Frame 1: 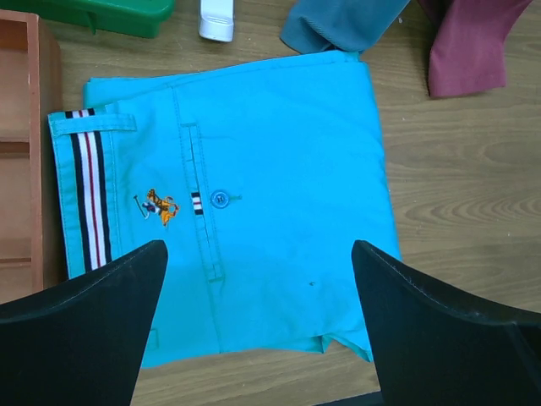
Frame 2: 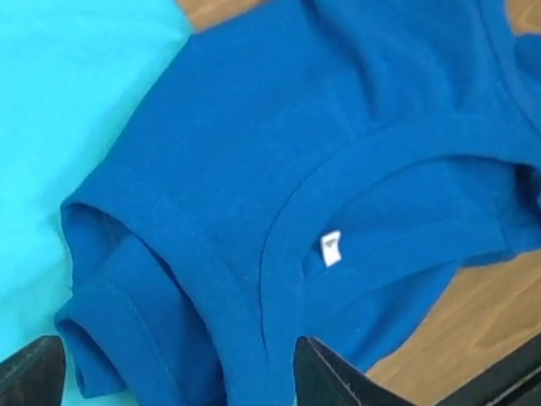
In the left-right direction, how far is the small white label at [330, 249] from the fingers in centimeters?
right 6.9 cm
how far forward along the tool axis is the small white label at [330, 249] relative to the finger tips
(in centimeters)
roughly 11.5 cm
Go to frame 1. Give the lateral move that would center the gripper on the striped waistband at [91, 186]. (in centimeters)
left 12.5 cm
